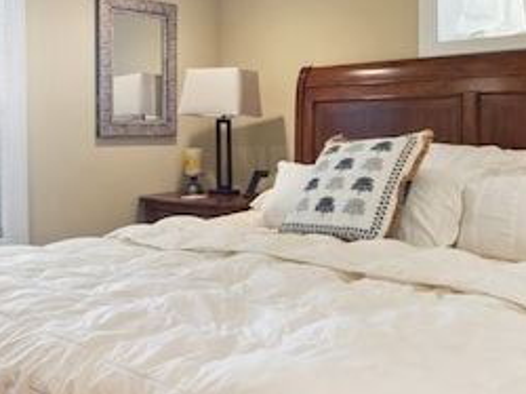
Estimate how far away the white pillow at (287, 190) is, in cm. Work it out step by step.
Edges: (300, 163), (262, 225)
True span ~ 30.6 cm
Span in the image = sqrt((300 - 262)**2 + (225 - 163)**2) = 73 px
Focal length ~ 670 px
Distance = focal length * true span / span in the image = 670 * 30.6 / 73 = 280.8 cm
